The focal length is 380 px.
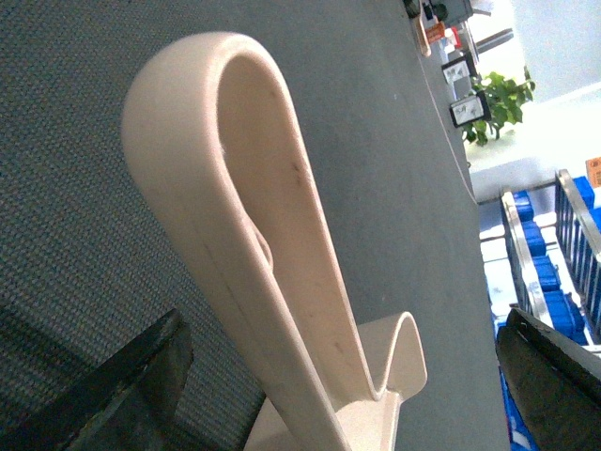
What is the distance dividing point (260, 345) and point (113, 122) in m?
0.118

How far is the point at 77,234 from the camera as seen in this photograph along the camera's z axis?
126mm

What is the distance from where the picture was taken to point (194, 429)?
0.481ft

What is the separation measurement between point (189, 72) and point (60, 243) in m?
0.089

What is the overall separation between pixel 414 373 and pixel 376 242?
14.3cm

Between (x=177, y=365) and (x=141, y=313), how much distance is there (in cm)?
5.2

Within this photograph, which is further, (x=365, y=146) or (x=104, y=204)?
(x=365, y=146)

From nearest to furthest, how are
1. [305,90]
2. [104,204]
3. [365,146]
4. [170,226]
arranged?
[170,226] → [104,204] → [305,90] → [365,146]

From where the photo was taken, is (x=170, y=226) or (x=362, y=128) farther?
(x=362, y=128)

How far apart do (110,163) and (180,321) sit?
0.257 ft

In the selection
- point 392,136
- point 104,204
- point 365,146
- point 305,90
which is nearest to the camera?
point 104,204

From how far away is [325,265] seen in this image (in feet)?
0.333

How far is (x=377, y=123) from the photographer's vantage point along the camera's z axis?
1.624 ft

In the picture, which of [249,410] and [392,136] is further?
[392,136]

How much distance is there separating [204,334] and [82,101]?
10.2 centimetres

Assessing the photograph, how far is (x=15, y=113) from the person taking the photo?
0.119 metres

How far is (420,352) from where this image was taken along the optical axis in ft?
0.806

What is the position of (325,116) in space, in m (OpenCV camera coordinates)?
(0.016, -0.108, 0.347)

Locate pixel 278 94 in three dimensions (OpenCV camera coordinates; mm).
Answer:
(-5, -26, 71)

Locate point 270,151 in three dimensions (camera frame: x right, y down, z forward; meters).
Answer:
(-0.008, -0.017, 0.079)

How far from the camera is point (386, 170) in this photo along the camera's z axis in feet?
1.575

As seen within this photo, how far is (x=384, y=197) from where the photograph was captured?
0.442 metres

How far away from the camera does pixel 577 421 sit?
0.243 ft
